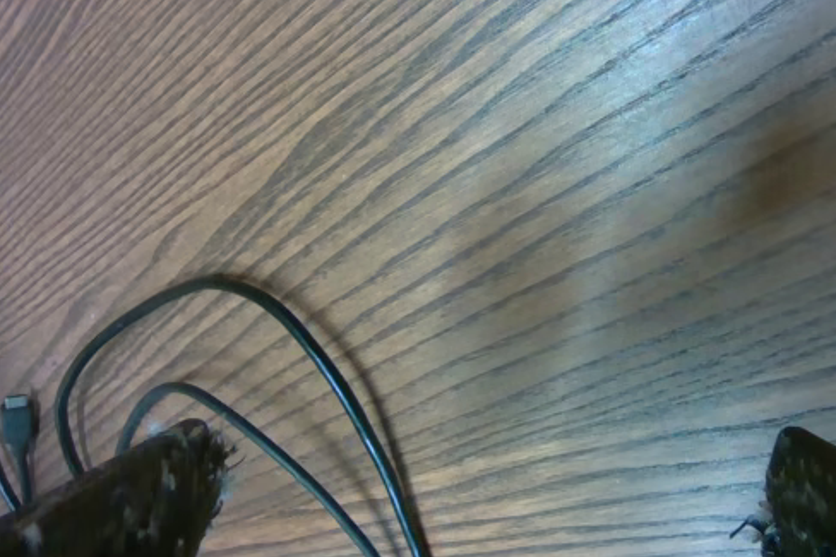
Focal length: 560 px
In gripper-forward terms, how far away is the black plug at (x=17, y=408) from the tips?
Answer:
About 14.4 cm, forward only.
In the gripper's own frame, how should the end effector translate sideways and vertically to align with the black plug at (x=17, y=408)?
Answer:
The sideways and vertical offset from the gripper's axis to the black plug at (x=17, y=408) is 24.4 cm to the left and 11.6 cm down.
